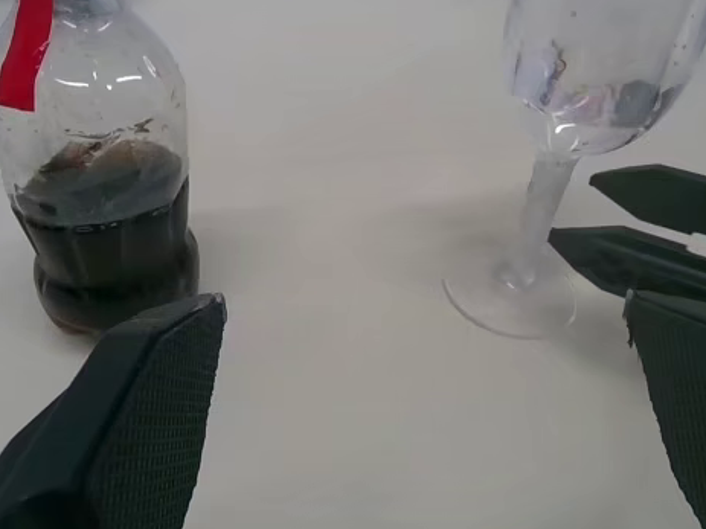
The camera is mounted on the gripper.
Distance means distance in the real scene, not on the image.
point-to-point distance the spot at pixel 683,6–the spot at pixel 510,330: 145 millimeters
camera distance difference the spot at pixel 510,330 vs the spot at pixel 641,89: 73 millimeters
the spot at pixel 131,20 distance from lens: 186 millimeters
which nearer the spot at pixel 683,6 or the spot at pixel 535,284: the spot at pixel 683,6
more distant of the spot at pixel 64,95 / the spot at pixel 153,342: the spot at pixel 64,95
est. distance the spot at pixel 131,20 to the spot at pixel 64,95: 32 millimeters
